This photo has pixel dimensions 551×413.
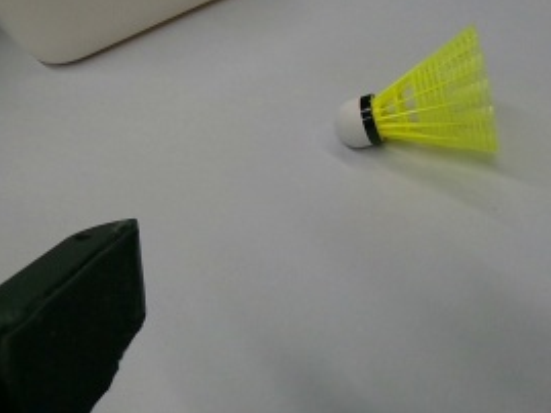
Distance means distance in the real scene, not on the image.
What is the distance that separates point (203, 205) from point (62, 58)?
20.9cm

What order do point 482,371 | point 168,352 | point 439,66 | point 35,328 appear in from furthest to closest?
point 439,66 → point 168,352 → point 482,371 → point 35,328

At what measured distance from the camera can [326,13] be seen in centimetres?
35.9

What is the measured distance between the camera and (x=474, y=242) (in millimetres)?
185

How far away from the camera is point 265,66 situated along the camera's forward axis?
12.39 inches

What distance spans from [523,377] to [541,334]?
0.062 feet

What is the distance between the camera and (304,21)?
353 millimetres

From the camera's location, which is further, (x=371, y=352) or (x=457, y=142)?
(x=457, y=142)

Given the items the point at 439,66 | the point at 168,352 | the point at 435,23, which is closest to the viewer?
the point at 168,352

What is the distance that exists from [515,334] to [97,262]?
14.6cm

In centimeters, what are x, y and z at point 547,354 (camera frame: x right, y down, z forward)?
(9.6, 5.3, 14.9)

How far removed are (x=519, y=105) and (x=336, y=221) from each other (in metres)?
0.13

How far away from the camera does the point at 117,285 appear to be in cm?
8.3

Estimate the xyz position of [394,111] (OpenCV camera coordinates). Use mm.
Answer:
(61, -49, 222)

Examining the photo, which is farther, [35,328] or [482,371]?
[482,371]

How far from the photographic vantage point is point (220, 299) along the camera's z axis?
191 mm

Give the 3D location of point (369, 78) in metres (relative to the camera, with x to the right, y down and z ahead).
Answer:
(0.062, -0.083, 0.284)

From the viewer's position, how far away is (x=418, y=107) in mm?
213

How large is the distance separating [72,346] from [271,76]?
260 mm

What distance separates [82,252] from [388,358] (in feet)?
0.39

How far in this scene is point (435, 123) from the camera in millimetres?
212

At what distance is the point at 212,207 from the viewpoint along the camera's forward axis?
229mm

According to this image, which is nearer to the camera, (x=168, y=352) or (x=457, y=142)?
(x=168, y=352)
